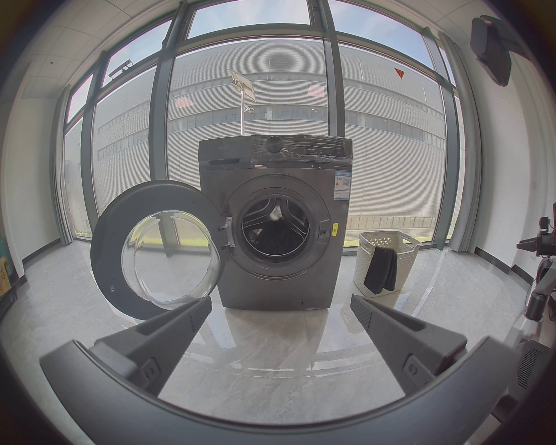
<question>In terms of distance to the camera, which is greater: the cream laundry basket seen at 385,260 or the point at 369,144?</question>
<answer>The point at 369,144.</answer>
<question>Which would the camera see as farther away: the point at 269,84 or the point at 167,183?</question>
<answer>The point at 269,84.</answer>
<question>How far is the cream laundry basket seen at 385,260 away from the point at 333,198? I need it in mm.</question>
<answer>~458mm.</answer>
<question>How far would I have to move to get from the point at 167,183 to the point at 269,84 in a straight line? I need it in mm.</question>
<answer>~1217mm.</answer>
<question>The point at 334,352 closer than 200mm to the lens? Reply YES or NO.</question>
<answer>NO.</answer>
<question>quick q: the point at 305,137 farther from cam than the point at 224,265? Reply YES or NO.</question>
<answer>NO.</answer>
